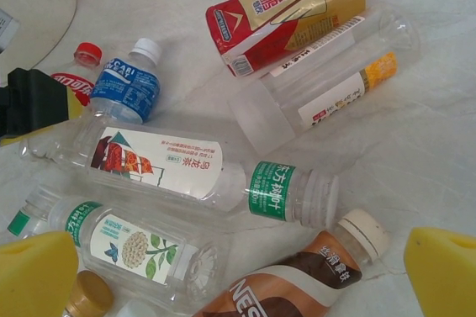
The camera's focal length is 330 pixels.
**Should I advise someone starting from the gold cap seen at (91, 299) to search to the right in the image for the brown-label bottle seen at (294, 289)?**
Yes.

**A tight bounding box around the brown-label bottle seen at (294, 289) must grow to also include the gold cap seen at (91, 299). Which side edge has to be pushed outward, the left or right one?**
Left.

